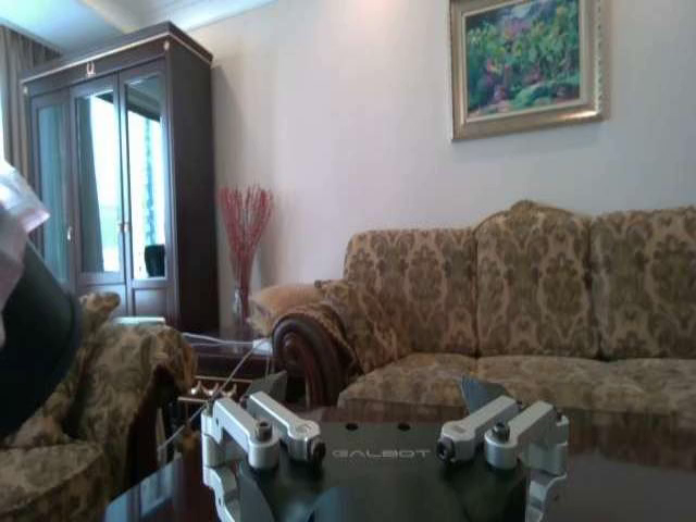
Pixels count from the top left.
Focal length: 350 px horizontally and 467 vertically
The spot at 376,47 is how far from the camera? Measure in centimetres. around 228.6 centimetres
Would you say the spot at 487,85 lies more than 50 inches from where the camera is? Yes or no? yes
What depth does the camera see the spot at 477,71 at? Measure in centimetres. around 207.7 centimetres
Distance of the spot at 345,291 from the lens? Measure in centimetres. around 159.9 centimetres
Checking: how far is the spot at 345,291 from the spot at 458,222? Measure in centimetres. around 90.7 centimetres
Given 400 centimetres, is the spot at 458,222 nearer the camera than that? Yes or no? yes
